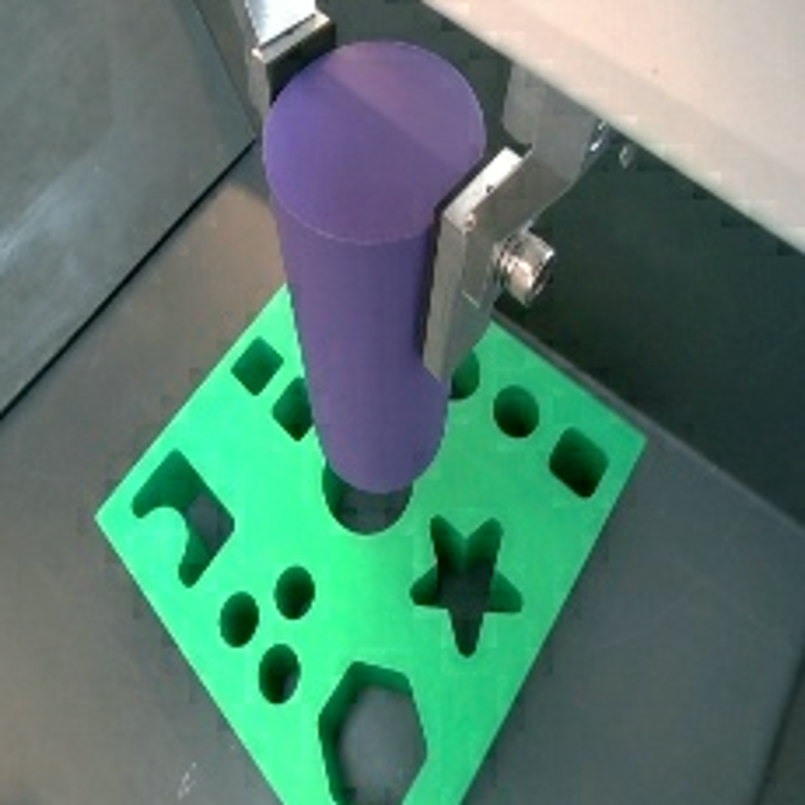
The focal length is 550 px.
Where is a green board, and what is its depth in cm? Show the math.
Location: (288, 614)
Opposite edges: (154, 445), (539, 645)
Span in the image = sqrt((539 - 154)**2 + (645 - 445)**2) = 434 px
Actual span ~ 23.9 cm
Distance from the camera = focal length * actual span / span in the image = 550 * 23.9 / 434 = 30.3 cm
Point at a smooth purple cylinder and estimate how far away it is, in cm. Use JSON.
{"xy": [362, 152], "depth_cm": 12.1}
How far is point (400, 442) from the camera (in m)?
0.169
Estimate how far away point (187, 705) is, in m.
0.328
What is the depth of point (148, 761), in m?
0.318
